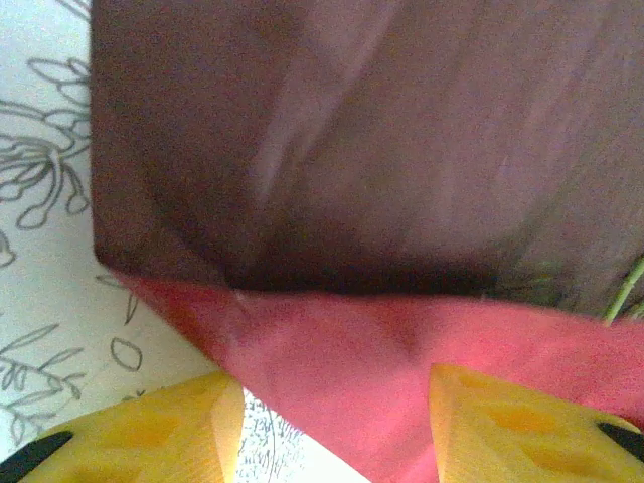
How much distance separates the camera from the spot at [251, 444]? (Unit: cm) Format: JSON
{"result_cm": 11.0}
the depth at the spot at [470, 74]? (Unit: cm) Format: JSON
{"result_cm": 10.6}
Can you measure the spot at [570, 16] to the spot at [251, 444]? (Unit: cm) Format: JSON
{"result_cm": 16.0}
Need depth of the spot at [120, 99] from the camera. (Unit: cm) Format: JSON
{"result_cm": 6.4}
